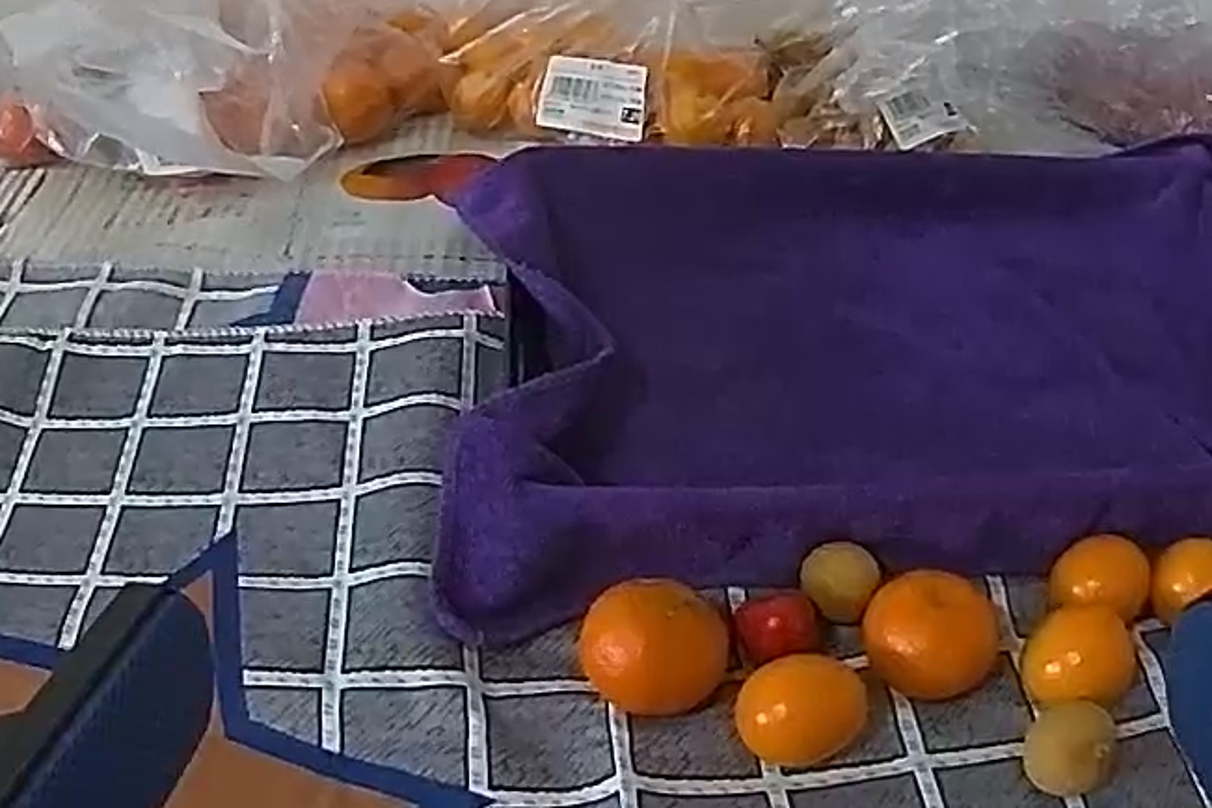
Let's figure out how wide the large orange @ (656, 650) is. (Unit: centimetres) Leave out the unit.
4.1
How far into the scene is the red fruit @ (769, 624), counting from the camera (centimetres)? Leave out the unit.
31.9
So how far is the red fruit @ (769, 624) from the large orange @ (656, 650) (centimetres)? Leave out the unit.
3.9
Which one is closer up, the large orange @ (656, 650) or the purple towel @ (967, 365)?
large orange
